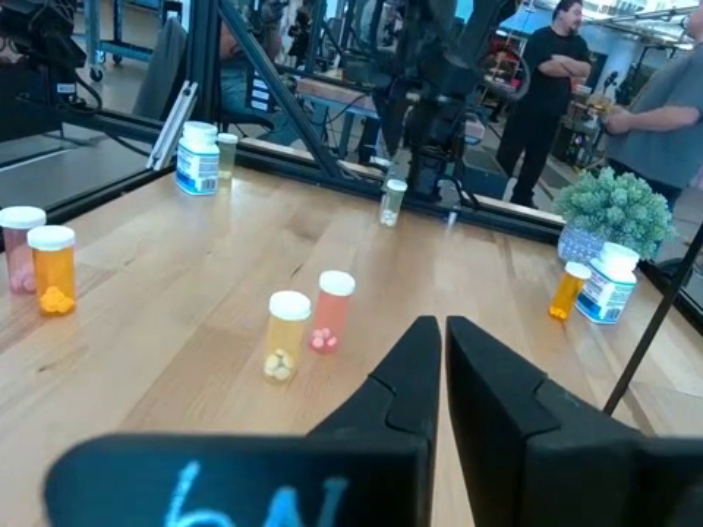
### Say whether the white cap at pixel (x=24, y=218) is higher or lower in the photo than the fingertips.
higher

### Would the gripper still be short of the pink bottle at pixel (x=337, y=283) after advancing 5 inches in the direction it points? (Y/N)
Y

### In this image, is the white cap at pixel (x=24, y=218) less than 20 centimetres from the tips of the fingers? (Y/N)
N

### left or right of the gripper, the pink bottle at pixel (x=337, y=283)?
left

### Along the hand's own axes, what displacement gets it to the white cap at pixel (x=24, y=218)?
10.6 inches to the left / 1.1 inches down / 8.7 inches forward

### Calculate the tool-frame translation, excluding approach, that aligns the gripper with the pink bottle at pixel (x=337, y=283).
2.1 inches to the left / 3.2 inches down

